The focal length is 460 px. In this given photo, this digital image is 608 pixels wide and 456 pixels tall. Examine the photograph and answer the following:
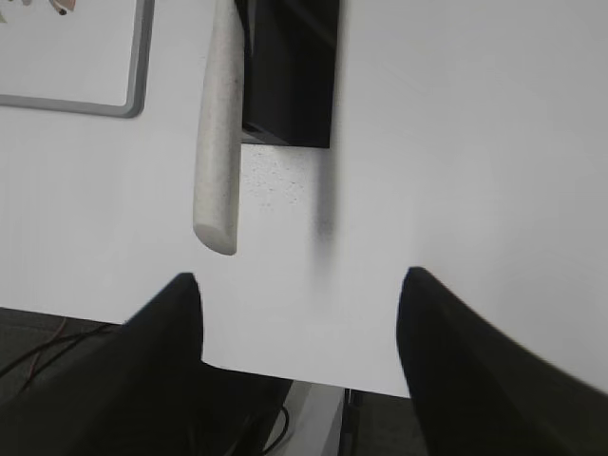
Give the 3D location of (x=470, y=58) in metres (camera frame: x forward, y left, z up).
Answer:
(0.348, -0.122, 0.113)

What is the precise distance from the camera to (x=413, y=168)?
35.6 cm

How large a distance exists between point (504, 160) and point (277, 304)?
0.206m

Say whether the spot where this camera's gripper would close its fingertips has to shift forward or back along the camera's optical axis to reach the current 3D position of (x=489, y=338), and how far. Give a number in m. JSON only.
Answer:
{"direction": "back", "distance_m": 0.036}

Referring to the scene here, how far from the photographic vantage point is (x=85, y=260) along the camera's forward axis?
402 millimetres

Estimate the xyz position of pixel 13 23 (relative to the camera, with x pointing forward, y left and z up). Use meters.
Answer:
(0.402, 0.251, 0.161)

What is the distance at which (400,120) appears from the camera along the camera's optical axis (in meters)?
0.357

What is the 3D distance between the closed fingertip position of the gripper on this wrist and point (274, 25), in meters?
0.212

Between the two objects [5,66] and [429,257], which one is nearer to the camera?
[429,257]

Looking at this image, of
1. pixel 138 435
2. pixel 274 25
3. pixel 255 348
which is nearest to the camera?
pixel 138 435

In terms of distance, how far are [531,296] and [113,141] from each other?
353 millimetres

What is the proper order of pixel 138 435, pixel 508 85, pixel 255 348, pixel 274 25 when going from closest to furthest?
1. pixel 138 435
2. pixel 274 25
3. pixel 508 85
4. pixel 255 348

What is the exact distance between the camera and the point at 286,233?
1.224 ft

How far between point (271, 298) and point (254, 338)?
0.118ft

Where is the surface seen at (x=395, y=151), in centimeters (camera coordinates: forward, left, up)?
(35.8, -6.9, 4.5)

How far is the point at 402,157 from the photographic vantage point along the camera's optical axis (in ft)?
1.172

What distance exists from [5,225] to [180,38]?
0.738 ft

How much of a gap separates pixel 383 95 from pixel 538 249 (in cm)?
16.1

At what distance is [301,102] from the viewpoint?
1.192 feet

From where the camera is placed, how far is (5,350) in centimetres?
129.8

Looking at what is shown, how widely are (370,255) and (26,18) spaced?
0.352 m

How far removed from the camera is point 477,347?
8.2 centimetres

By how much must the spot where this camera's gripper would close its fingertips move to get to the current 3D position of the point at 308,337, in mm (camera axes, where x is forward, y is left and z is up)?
(252, -3, -76)

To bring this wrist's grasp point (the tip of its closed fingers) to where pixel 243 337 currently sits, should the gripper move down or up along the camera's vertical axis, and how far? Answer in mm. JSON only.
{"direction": "down", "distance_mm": 78}

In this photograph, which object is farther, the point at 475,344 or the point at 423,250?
the point at 423,250

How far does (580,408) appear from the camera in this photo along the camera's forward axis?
0.063 metres

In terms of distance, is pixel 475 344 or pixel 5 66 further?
pixel 5 66
